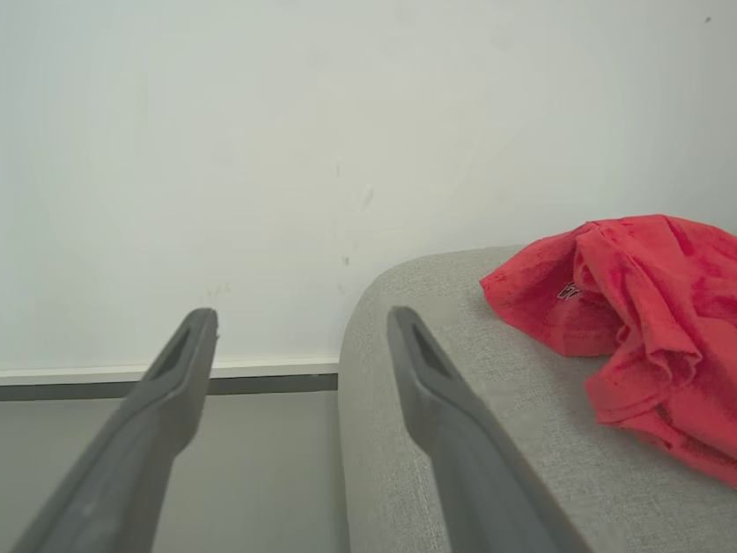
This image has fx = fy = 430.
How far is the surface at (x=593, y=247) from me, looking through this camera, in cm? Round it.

The depth is 25 cm.

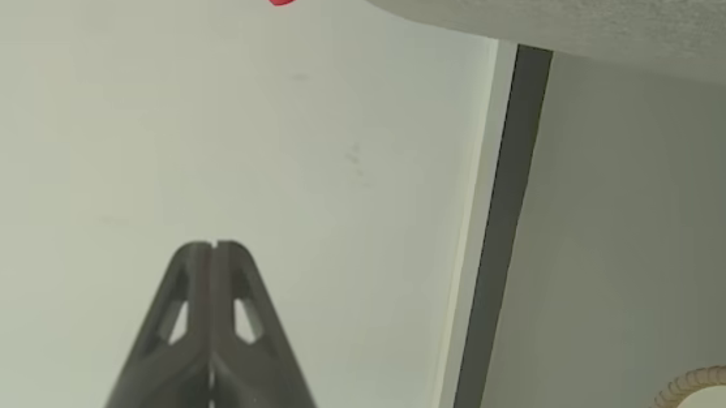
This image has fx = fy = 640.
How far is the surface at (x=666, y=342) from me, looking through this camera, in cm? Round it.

The depth is 61 cm.

